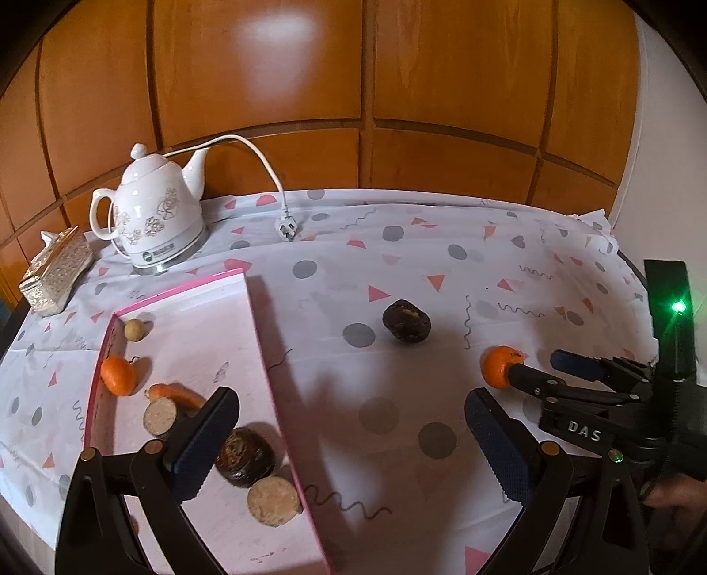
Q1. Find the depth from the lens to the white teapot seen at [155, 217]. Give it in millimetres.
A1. Depth: 291 millimetres.

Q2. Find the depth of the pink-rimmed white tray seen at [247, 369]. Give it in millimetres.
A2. Depth: 223 millimetres.

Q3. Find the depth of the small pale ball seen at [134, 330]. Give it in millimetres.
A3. Depth: 232 millimetres.

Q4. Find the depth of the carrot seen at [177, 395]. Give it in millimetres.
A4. Depth: 184 millimetres.

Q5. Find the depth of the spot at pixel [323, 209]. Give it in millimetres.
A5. Depth: 454 millimetres.

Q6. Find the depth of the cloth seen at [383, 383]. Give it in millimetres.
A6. Depth: 219 millimetres.

